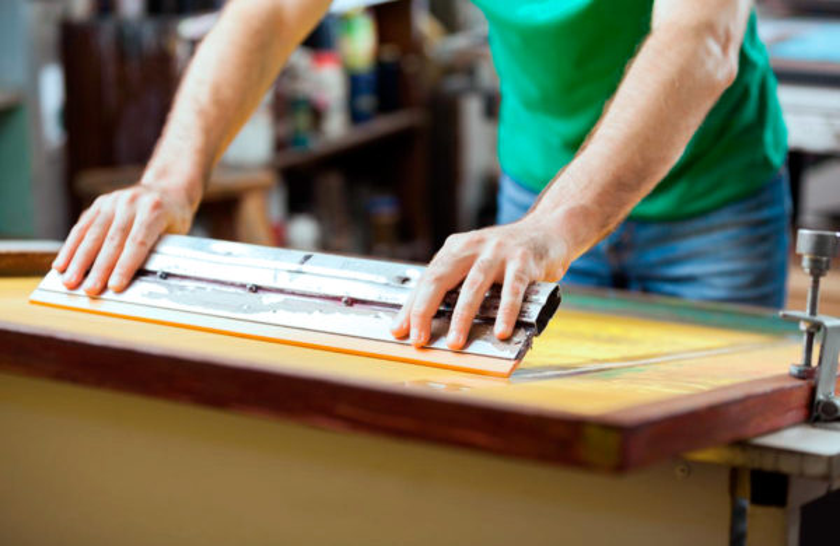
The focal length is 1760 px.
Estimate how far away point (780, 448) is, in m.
1.39
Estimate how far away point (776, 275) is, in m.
2.13
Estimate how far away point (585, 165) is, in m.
1.65
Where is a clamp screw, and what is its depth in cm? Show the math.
Location: (815, 269)
Edges: (802, 378), (819, 231)
Apparent span = √((819 - 802)² + (378 - 231)²) = 148 px
Real span ≈ 12.4 cm
Distance from the camera = focal length · real span / apparent span = 1760 · 12.4 / 148 = 147.5 cm
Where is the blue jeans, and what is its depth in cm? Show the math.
Location: (688, 248)
Edges: (497, 220), (786, 254)
Apparent span = √((786 - 497)² + (254 - 220)²) = 291 px
Real span ≈ 34.9 cm
Distance from the camera = focal length · real span / apparent span = 1760 · 34.9 / 291 = 211.1 cm
